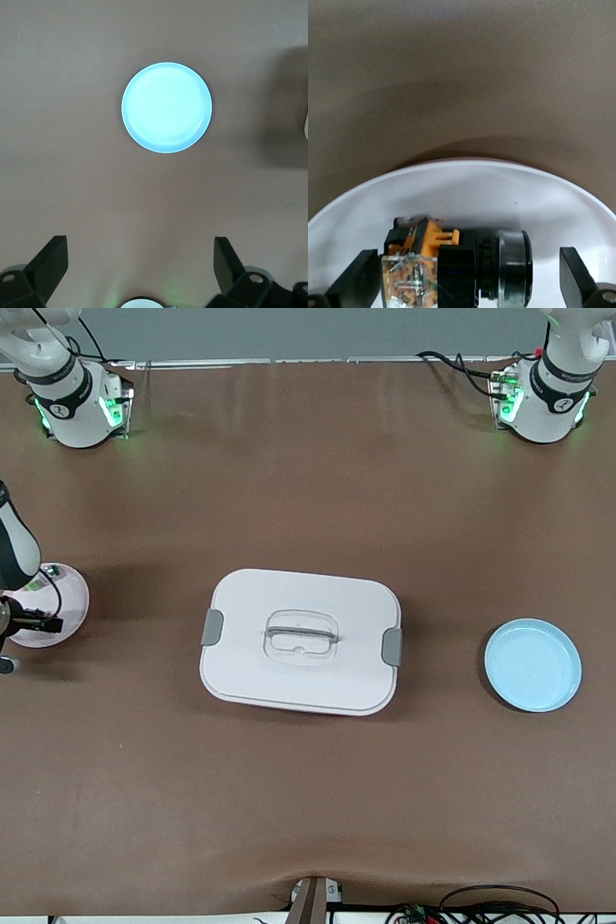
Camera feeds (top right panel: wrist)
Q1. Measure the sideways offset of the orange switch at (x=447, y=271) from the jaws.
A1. left: 0.3 inches

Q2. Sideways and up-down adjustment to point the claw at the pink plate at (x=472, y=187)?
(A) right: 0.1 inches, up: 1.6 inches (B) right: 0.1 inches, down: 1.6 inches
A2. (A)

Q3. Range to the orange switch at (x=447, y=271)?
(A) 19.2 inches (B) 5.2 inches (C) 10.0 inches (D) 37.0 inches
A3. (B)

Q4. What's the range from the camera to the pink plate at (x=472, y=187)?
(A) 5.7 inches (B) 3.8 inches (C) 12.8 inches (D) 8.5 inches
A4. (A)

